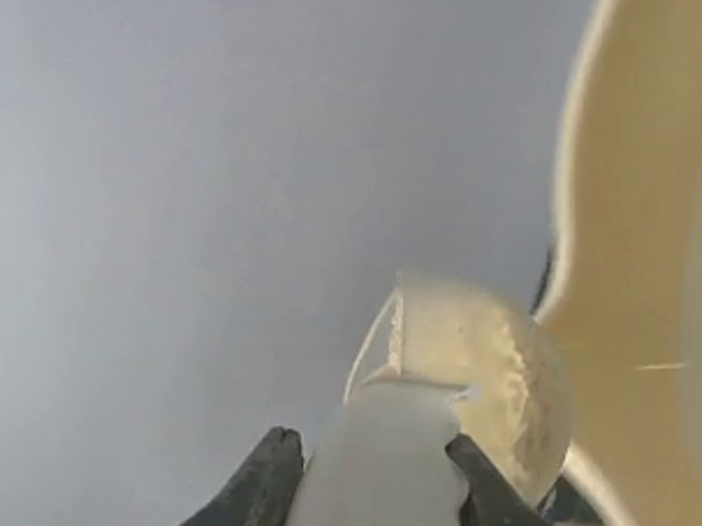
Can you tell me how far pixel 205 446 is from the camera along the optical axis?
0.836 metres

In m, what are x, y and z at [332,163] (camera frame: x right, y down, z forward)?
(-0.014, -0.075, 0.706)

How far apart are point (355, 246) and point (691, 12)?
1.447 ft

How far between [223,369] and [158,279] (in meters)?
0.105

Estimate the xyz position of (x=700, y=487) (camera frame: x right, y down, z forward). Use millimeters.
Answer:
(134, 86, 335)

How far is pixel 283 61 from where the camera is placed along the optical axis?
0.662m

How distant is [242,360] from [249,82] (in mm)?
249

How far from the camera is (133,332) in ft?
2.508

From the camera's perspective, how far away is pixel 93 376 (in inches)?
30.85

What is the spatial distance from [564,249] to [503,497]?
0.235 meters

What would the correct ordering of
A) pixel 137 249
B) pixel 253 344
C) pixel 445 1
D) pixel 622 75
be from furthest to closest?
1. pixel 253 344
2. pixel 137 249
3. pixel 445 1
4. pixel 622 75

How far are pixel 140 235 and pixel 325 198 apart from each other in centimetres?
14.7

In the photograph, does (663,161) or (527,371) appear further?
(663,161)

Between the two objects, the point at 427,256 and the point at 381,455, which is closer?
the point at 381,455

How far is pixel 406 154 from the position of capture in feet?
2.325

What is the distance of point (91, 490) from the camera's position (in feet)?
2.784

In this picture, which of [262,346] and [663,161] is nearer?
[663,161]

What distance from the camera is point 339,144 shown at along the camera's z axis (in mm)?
698

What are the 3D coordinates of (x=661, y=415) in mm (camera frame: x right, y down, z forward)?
(126, 62, 358)

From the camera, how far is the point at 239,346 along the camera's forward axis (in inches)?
30.90

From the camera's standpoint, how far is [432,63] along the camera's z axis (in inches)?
26.51

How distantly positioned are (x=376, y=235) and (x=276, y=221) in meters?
0.082

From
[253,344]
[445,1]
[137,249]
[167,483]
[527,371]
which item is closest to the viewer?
[527,371]
